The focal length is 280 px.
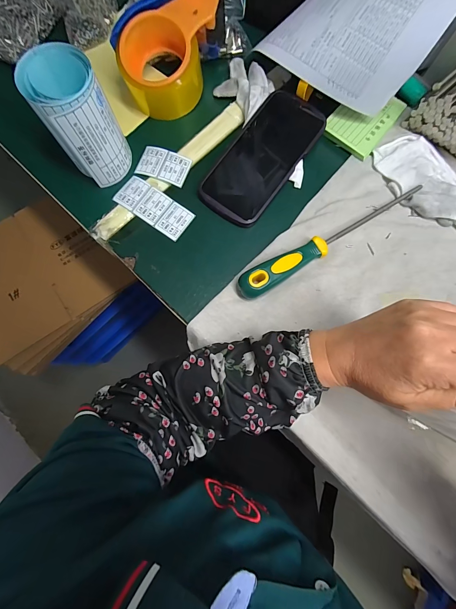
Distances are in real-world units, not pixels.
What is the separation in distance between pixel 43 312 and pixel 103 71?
45.4cm

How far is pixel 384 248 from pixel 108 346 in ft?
2.625

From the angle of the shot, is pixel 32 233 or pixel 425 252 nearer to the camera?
pixel 425 252

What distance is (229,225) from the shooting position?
33.5cm

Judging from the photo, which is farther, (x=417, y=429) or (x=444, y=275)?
(x=444, y=275)

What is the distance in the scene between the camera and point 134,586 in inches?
5.16

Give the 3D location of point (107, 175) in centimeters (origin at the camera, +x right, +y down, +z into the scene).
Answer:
(-14.0, -14.9, 32.8)

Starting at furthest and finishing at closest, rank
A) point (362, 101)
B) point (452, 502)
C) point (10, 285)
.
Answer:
1. point (10, 285)
2. point (362, 101)
3. point (452, 502)

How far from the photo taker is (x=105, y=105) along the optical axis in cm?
27.7

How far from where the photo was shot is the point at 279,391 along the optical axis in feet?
0.754

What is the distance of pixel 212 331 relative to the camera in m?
0.306

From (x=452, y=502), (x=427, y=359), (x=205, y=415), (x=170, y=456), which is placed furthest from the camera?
(x=452, y=502)

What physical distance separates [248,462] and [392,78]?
1.649ft

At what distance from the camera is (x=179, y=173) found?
0.345 metres

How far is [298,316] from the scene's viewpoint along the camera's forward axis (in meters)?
0.312

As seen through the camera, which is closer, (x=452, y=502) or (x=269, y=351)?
(x=269, y=351)

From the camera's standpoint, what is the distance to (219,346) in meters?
0.276

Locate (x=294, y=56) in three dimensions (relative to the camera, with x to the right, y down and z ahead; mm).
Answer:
(75, -280, 321)

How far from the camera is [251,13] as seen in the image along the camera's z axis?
0.383 m

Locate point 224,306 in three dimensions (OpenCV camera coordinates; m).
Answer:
(-0.004, 0.002, 0.310)

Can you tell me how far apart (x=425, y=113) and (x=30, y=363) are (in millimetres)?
761

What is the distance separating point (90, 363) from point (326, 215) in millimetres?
823

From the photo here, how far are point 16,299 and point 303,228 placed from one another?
59.4cm
